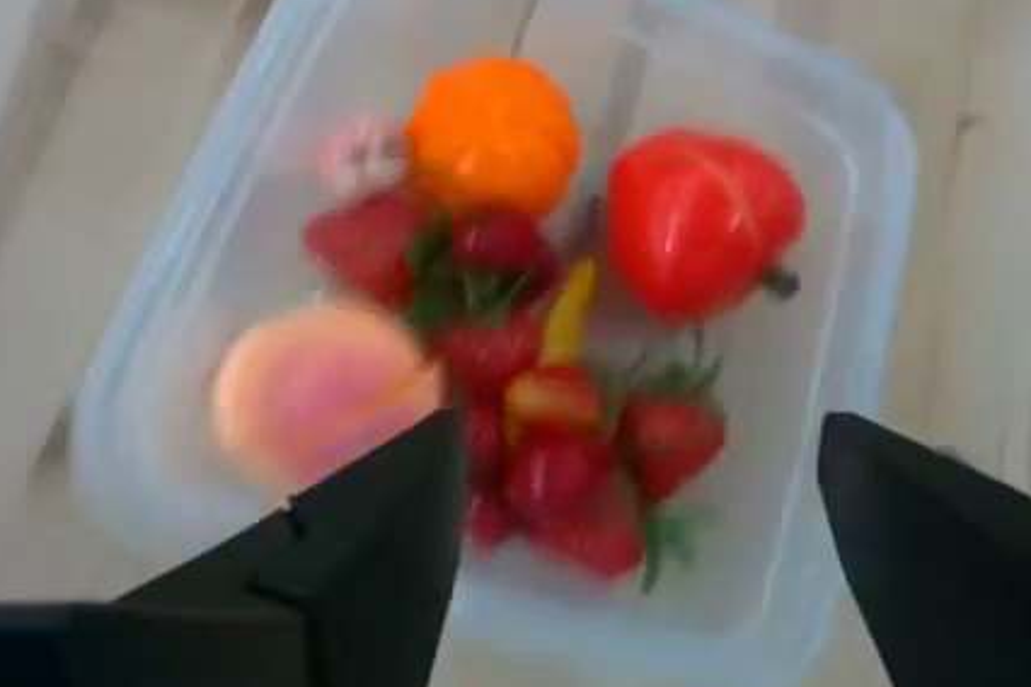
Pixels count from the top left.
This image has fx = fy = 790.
### Starting from the middle of the photo, should the arm slide left or right to touch the pink ball near x=318, y=390?
(A) right
(B) left
(B)

### Turn the picture a quarter turn counterclockwise: would the pink ball near x=318, y=390 be above or below the orange ball near x=492, y=131?
(A) below
(B) above
(A)

